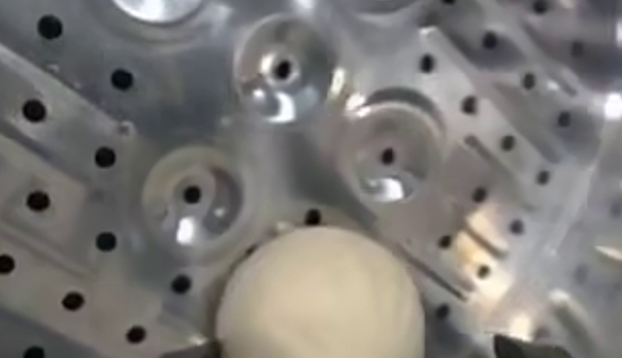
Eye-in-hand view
Distance (the perforated tray at pixel [183, 118], the spot at [610, 308]): 167 millimetres
the perforated tray at pixel [183, 118] depth from viewpoint: 218 millimetres
measured depth of the spot at [511, 27]: 252 millimetres
range to the spot at [283, 35]: 222 millimetres
